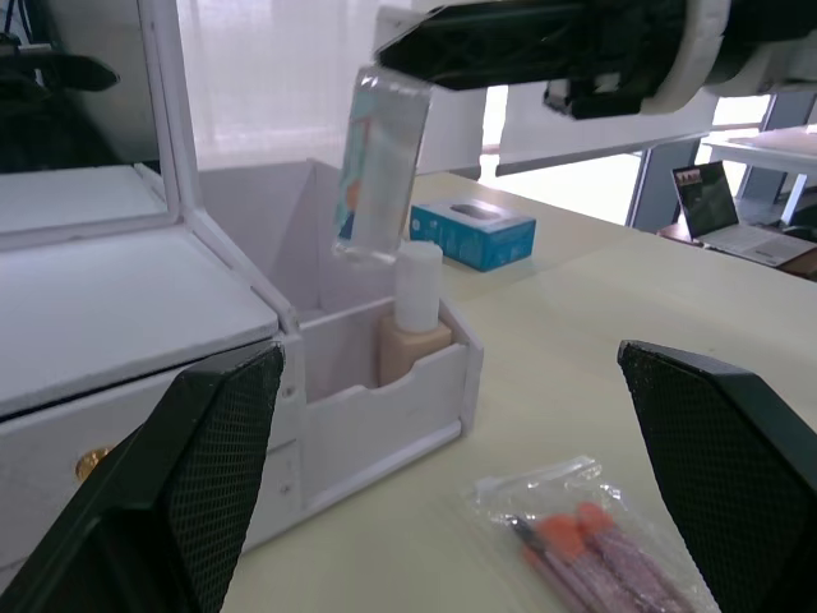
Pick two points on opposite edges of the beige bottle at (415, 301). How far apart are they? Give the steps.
Real size ~ 6.5 cm
Edge pixels: (415, 242), (415, 360)
Apparent size = 360 - 242 = 118 px
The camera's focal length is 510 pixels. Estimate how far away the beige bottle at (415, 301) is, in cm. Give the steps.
Depth = focal length * real size / apparent size = 510 * 6.5 / 118 = 28.1 cm
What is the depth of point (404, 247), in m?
0.269
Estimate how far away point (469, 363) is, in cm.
29.2
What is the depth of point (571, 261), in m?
0.579
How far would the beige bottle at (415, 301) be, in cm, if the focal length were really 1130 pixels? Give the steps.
Depth = focal length * real size / apparent size = 1130 * 6.5 / 118 = 62.2 cm
